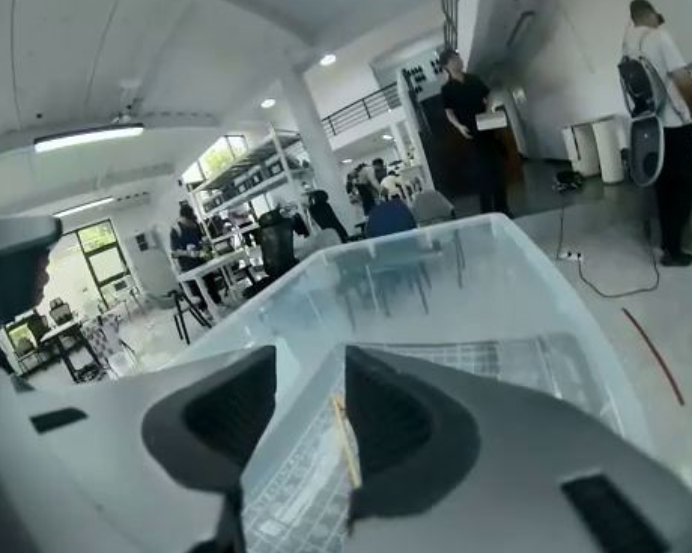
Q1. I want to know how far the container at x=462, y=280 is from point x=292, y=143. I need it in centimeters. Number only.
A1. 266.9

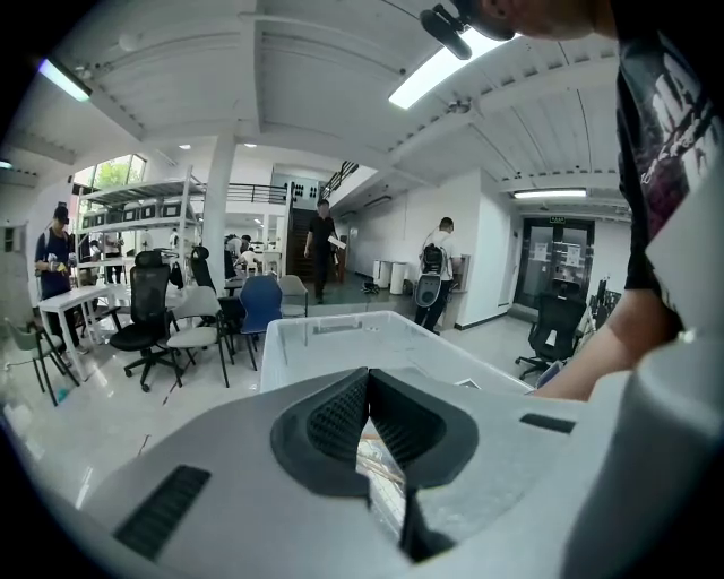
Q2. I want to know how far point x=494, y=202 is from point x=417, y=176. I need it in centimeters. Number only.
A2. 150.1

